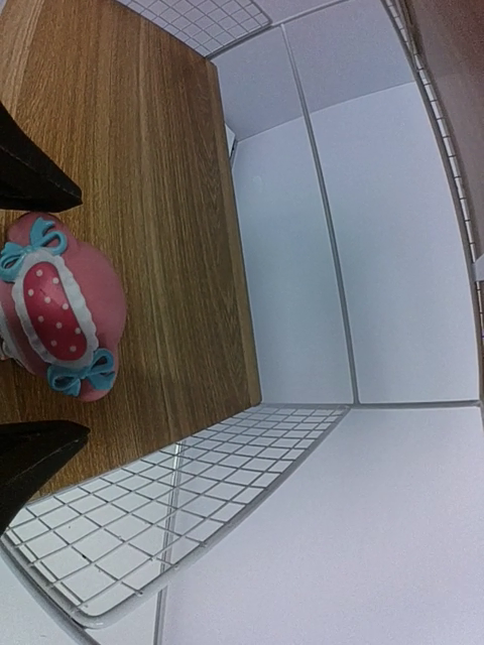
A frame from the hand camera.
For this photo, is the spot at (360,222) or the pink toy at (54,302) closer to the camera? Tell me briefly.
The pink toy at (54,302), it seems.
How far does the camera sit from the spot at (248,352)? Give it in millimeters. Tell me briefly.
The spot at (248,352) sits about 241mm away.
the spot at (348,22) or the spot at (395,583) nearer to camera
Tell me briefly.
That would be the spot at (395,583).
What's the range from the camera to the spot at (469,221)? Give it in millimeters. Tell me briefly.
That's 163mm.
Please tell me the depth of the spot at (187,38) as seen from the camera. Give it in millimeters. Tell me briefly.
Looks like 521mm.
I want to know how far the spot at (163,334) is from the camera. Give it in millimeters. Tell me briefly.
Its depth is about 178mm.
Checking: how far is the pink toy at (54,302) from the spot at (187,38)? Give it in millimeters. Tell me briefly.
It's about 699mm.
